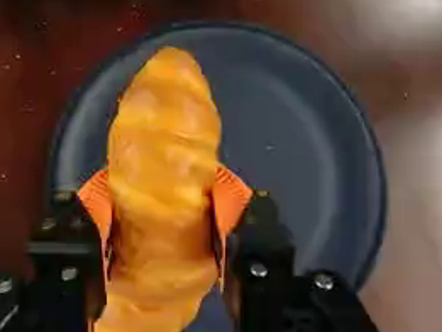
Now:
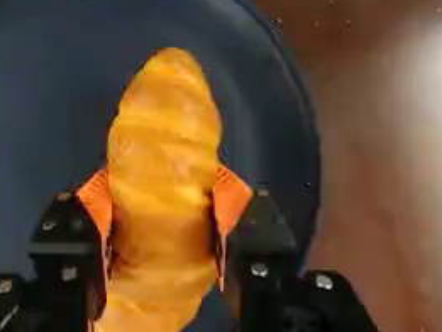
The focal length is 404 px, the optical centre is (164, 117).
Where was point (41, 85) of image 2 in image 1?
hidden
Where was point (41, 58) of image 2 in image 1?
hidden
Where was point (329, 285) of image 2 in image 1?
on the gripper
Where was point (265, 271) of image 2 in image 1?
on the gripper
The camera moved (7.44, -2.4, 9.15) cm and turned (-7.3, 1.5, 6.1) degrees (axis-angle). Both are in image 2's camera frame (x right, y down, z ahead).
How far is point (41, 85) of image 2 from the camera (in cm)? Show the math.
Same point in image 1: hidden, so can't triangulate
Estimated depth ≈ 23.8 cm
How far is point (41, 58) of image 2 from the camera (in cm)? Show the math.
Same point in image 1: hidden, so can't triangulate
Estimated depth ≈ 23.9 cm
